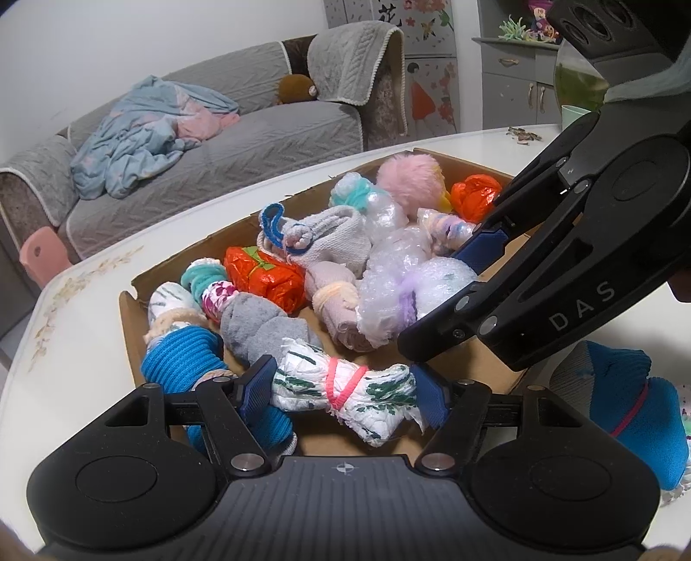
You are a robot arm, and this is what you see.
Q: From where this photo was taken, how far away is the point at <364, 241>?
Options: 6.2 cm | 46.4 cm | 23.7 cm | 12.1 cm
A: 23.7 cm
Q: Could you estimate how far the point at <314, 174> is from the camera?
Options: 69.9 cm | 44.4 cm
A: 44.4 cm
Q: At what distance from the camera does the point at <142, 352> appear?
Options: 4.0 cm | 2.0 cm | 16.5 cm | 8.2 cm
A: 16.5 cm
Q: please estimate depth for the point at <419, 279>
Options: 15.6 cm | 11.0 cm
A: 15.6 cm
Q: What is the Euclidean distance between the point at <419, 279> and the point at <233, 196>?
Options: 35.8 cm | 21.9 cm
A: 35.8 cm
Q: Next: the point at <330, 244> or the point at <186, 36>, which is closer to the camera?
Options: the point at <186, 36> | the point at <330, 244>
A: the point at <330, 244>
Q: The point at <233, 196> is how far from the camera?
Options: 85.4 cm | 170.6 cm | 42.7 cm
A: 42.7 cm
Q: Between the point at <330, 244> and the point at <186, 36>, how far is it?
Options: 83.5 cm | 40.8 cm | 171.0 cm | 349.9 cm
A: 171.0 cm
